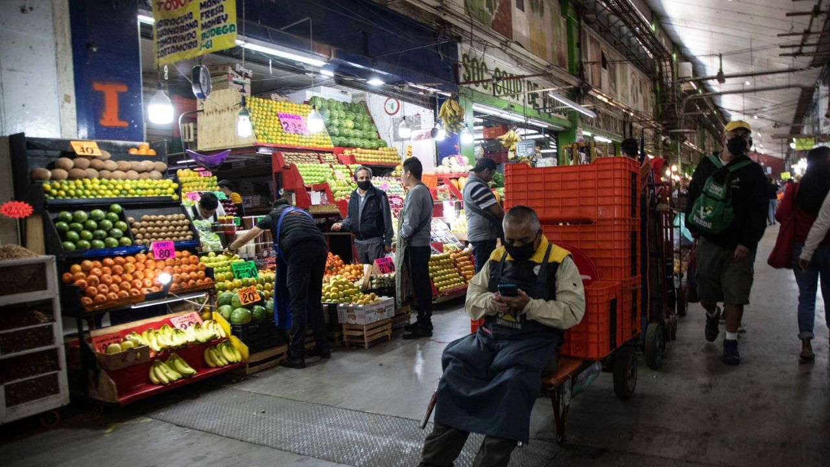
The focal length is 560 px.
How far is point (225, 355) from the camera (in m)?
5.352
